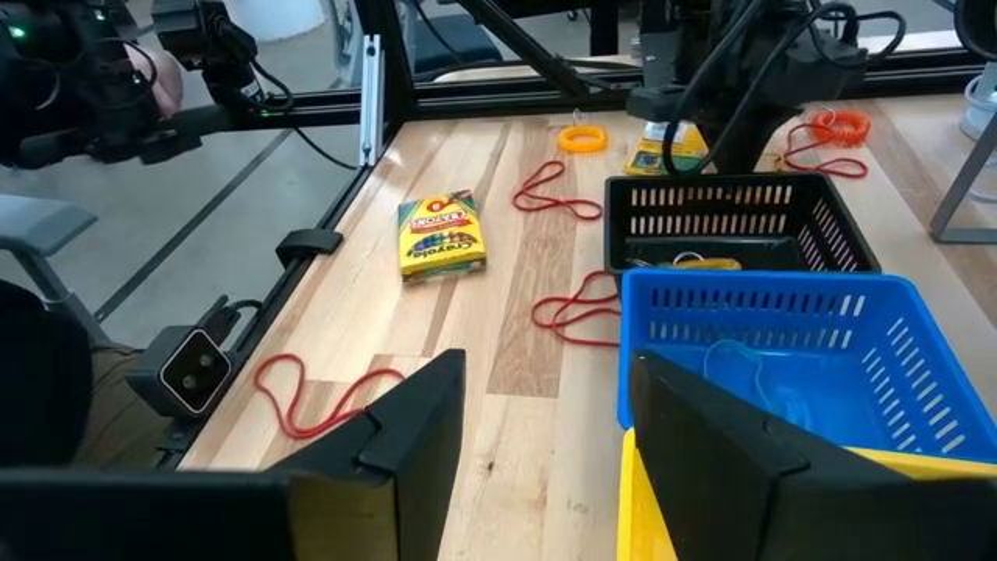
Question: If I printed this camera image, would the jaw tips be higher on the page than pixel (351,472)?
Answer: yes

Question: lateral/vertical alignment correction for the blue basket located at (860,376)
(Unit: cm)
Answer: right: 20.0 cm, down: 9.8 cm

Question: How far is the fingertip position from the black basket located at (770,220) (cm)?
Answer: 34.3 cm

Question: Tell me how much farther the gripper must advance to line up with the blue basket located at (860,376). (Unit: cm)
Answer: 15.9 cm

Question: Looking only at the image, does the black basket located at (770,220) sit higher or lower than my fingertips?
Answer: higher

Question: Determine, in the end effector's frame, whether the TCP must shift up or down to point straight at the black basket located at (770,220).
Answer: down

